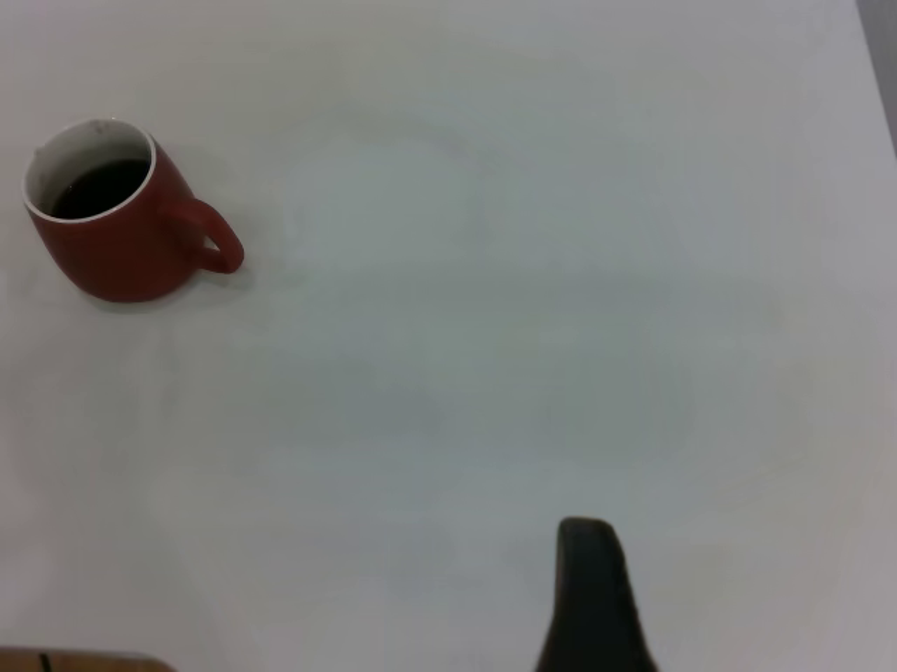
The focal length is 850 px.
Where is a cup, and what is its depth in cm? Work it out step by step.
Location: (119, 216)
Opposite edges: (65, 272), (179, 173)
Size in pixels = √((179 − 65)² + (272 − 173)²) = 151 px
Physical size ≈ 9.6 cm
Depth = focal length × physical size / size in pixels = 850 × 9.6 / 151 = 54.0 cm
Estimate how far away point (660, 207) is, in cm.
60.1
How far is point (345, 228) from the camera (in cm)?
59.9
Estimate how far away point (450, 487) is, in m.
0.51
